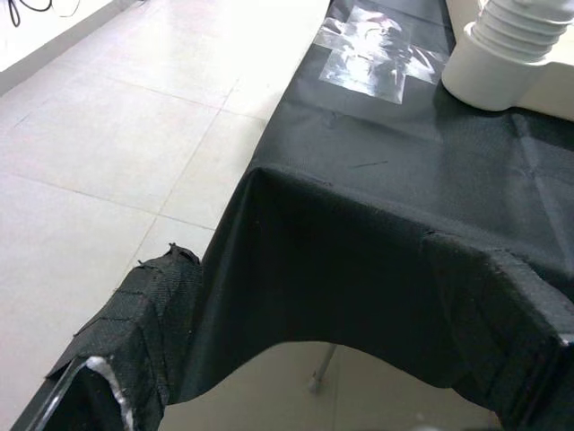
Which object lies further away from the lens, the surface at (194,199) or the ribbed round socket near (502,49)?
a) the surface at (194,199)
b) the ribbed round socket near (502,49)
a) the surface at (194,199)

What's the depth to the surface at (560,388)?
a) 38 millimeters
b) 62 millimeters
b) 62 millimeters

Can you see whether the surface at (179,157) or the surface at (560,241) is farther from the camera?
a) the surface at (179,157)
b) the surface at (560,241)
a) the surface at (179,157)

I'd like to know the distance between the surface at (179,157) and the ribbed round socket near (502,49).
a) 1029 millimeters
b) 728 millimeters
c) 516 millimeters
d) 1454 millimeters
a) 1029 millimeters

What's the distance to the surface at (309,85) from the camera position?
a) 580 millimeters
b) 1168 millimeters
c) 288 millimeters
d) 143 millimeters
c) 288 millimeters

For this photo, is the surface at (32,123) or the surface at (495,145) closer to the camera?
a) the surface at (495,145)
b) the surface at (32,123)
a) the surface at (495,145)

